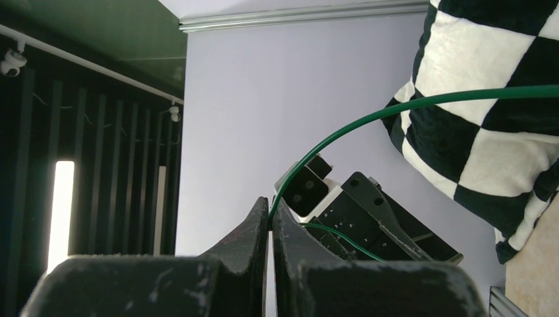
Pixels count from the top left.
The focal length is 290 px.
the spot at pixel <268, 178> depth value: 87.8 cm
camera-nearest of the spot at pixel <178, 63> and the spot at pixel <47, 80>: the spot at pixel <47, 80>
greater camera distance (the spot at pixel <390, 82>, the spot at pixel <526, 253>): the spot at pixel <390, 82>
viewer distance to the spot at pixel <339, 86>: 82.8 cm
distance from camera to the spot at pixel <136, 242>: 226.7 cm
